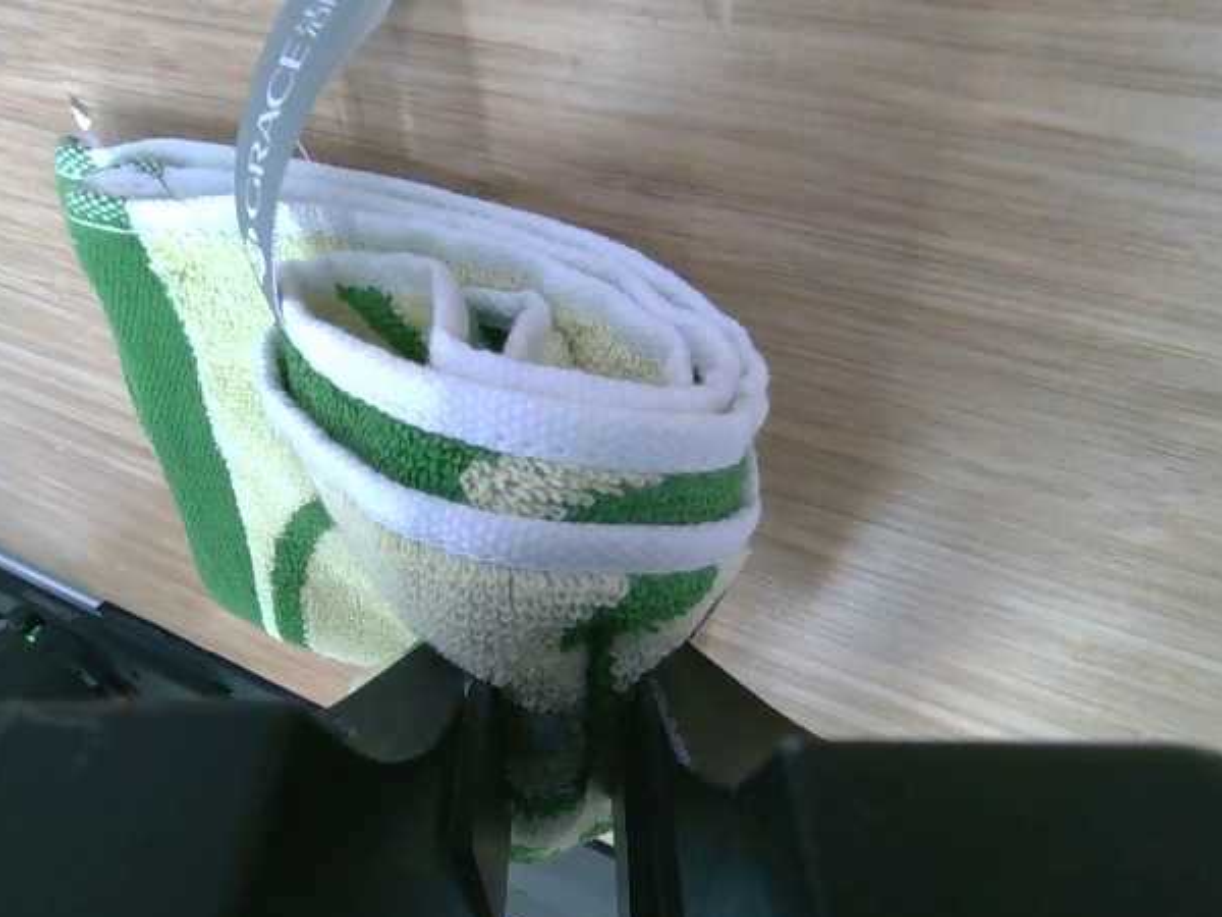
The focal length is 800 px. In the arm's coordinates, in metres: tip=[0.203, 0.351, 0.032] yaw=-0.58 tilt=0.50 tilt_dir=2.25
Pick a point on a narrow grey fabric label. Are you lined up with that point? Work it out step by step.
Narrow grey fabric label: at (316, 35)
Where the gripper would land: (606, 525)
Offset right in the image: about -0.039 m
Offset up in the image: about 0.087 m
Image right, in the arm's axes = (cos(yaw), sin(yaw)) = (cos(-0.58), sin(-0.58)) = (0.836, -0.548)
Image up, in the arm's axes = (-sin(yaw), cos(yaw)) = (0.548, 0.836)
Move = offset right * image right + offset up * image up = -0.039 * (0.836, -0.548) + 0.087 * (0.548, 0.836) = (0.015, 0.094) m
Target = tip + move = (0.203, 0.351) + (0.015, 0.094) = (0.218, 0.445) m
Length of the move = sqrt(0.015^2 + 0.094^2) = 0.095 m
Lined up (within 0.02 m)? 0.095 >= 0.02, so no
